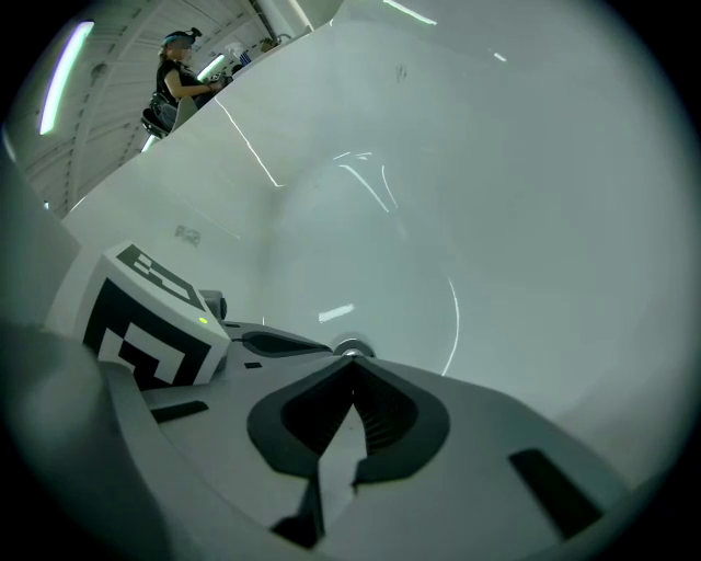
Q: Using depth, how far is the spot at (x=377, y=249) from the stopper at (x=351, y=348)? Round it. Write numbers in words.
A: six inches
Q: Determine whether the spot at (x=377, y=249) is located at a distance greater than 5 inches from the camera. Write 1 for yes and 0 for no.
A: 1
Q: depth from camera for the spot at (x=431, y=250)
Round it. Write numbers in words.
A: eight inches
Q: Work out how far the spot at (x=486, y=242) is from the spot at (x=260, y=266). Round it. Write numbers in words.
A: eighteen inches
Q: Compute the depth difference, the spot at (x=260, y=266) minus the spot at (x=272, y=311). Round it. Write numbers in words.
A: three inches
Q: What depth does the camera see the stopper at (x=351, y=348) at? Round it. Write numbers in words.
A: nine inches
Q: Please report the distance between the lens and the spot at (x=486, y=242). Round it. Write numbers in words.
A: seven inches
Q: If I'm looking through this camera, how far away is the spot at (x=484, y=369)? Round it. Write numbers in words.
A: five inches
